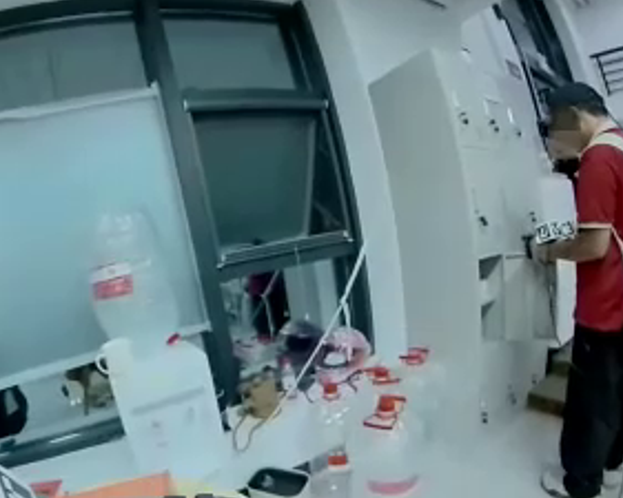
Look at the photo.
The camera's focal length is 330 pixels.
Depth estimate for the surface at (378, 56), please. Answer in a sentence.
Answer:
The distance between the lens and the surface at (378, 56) is 6.3 feet.
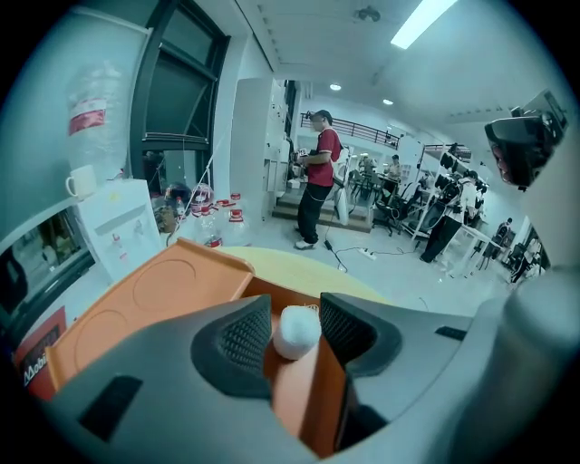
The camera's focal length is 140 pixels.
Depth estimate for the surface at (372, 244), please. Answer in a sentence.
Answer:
The distance between the lens and the surface at (372, 244) is 6.1 feet.
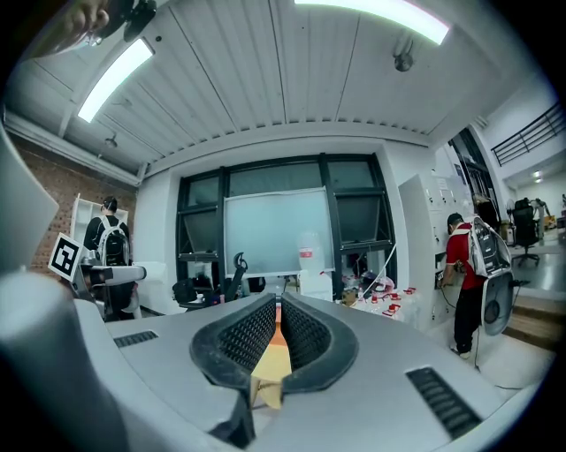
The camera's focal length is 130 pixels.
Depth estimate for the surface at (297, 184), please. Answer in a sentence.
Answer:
The distance between the lens and the surface at (297, 184) is 6.8 feet.
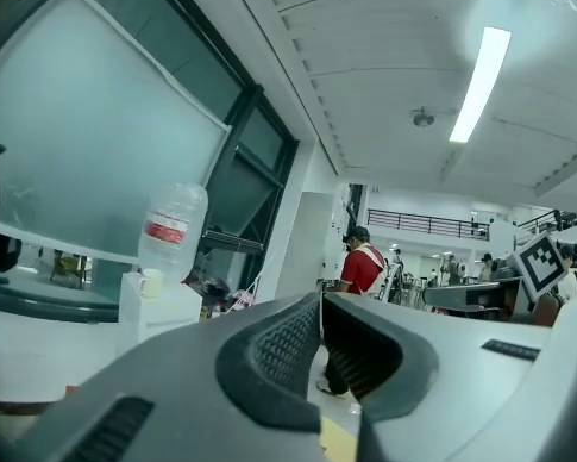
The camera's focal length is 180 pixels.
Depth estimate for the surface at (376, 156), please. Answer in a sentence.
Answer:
The distance between the lens and the surface at (376, 156) is 8.3 feet.
